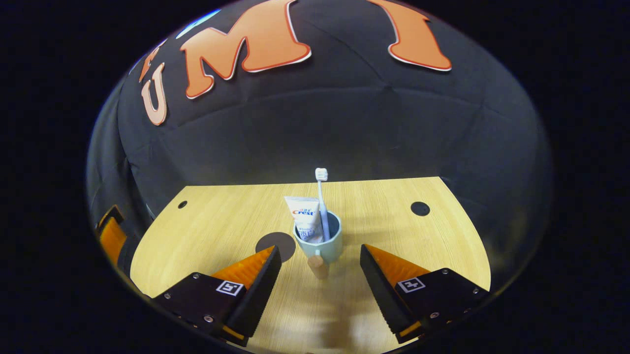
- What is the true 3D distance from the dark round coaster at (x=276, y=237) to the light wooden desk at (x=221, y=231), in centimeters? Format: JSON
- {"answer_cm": 17.9}
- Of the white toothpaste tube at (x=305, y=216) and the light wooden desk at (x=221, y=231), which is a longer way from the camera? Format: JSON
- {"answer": "light wooden desk"}
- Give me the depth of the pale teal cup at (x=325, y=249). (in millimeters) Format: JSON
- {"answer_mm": 222}
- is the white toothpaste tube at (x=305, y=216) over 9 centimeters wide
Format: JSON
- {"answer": false}
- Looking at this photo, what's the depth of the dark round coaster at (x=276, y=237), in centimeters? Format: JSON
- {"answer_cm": 34.5}
